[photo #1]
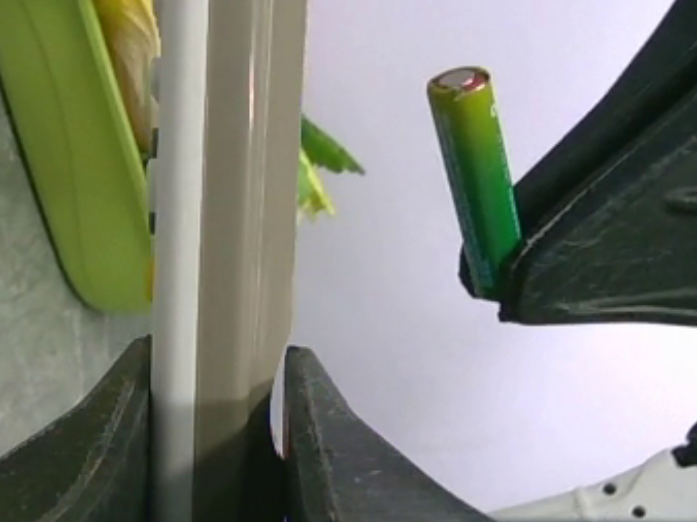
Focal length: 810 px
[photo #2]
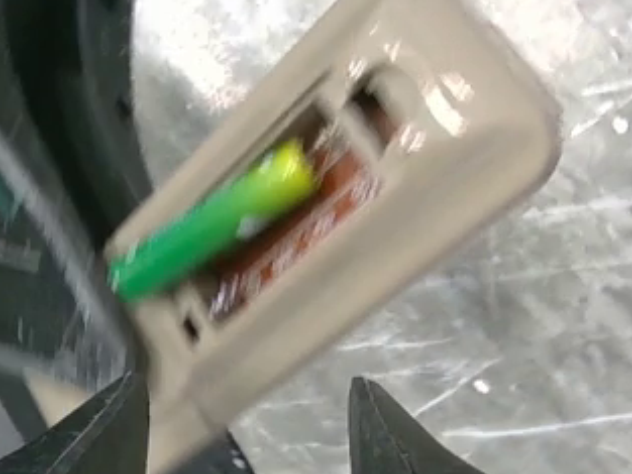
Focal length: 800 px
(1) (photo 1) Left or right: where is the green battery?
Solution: right
